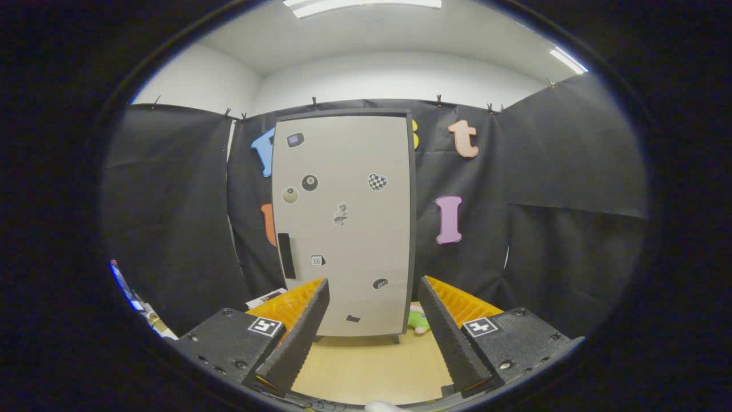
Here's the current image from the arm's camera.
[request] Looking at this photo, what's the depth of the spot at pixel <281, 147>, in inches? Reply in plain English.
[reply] The camera's distance to the spot at pixel <281, 147> comes out to 17.4 inches.
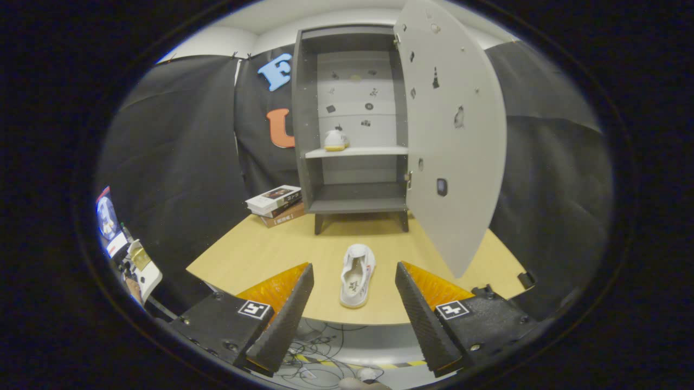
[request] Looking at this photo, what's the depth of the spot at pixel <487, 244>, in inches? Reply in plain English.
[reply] The camera's distance to the spot at pixel <487, 244> comes out to 18.5 inches.
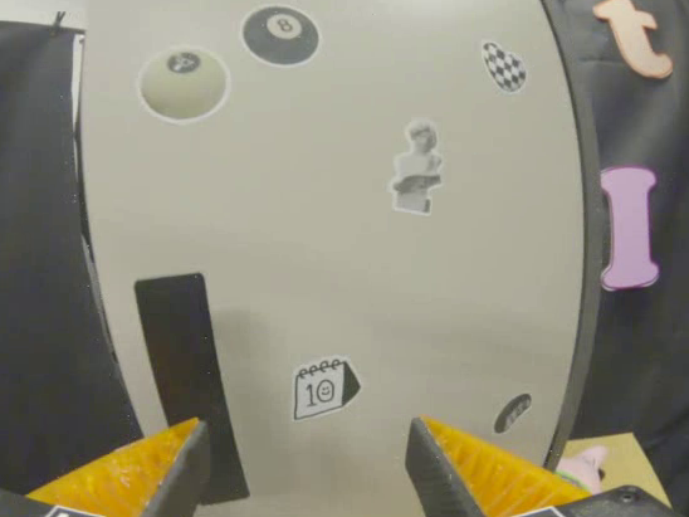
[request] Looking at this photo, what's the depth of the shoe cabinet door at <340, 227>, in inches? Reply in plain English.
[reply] The camera's distance to the shoe cabinet door at <340, 227> comes out to 8.6 inches.
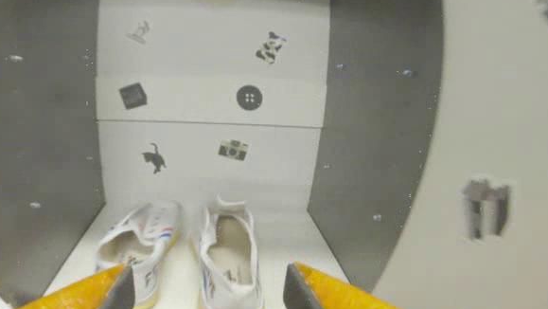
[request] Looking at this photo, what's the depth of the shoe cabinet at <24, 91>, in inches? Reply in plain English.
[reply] The camera's distance to the shoe cabinet at <24, 91> comes out to 8.2 inches.
